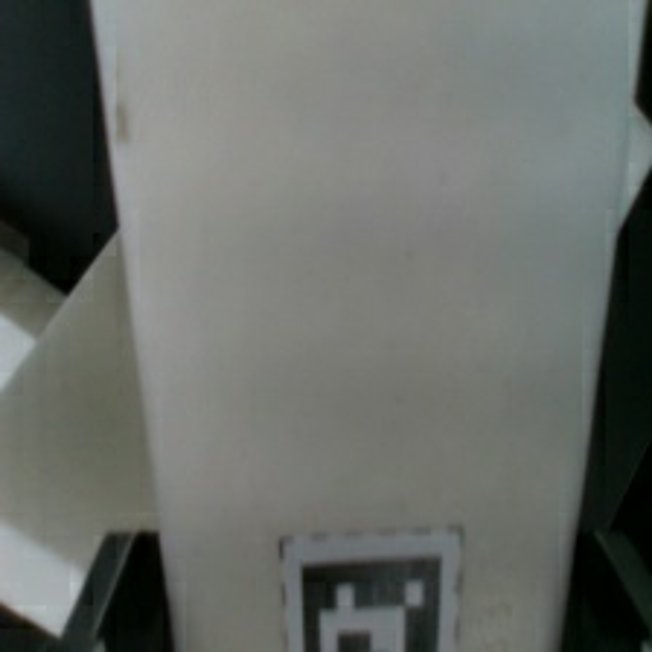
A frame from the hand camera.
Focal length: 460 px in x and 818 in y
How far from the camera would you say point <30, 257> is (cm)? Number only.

21.9

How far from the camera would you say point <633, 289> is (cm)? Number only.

25.0

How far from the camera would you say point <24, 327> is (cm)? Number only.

20.1

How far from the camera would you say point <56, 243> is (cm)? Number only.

21.9

